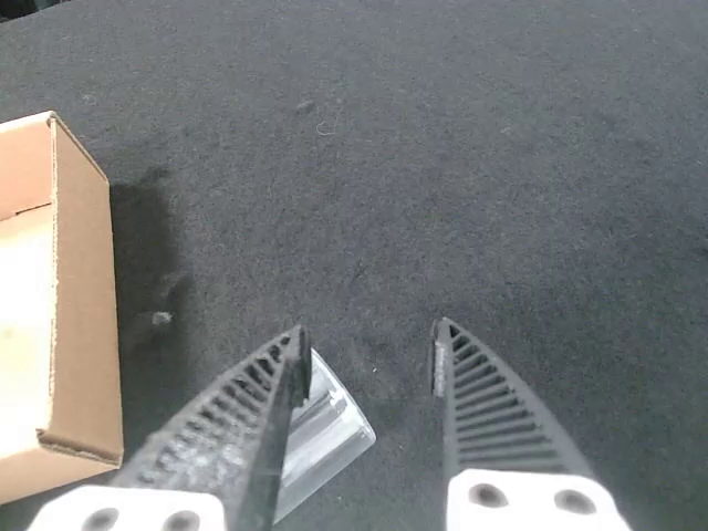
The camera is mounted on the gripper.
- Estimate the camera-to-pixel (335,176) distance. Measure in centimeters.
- The distance between the lens and pixel (335,176) is 24.8 cm.
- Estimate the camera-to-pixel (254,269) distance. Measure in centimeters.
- The distance between the lens and pixel (254,269) is 22.9 cm.
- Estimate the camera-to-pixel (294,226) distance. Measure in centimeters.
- The distance between the lens and pixel (294,226) is 23.7 cm.
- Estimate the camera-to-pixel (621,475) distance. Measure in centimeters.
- The distance between the lens and pixel (621,475) is 17.3 cm.
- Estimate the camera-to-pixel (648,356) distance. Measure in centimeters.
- The distance between the lens and pixel (648,356) is 18.9 cm.
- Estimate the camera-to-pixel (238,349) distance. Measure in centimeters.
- The distance between the lens and pixel (238,349) is 21.3 cm.
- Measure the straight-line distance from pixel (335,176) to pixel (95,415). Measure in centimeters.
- A string stretched from pixel (335,176) to pixel (95,415) would measure 14.5 cm.
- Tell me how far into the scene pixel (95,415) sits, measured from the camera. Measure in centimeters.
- Pixel (95,415) is at a depth of 18.4 cm.
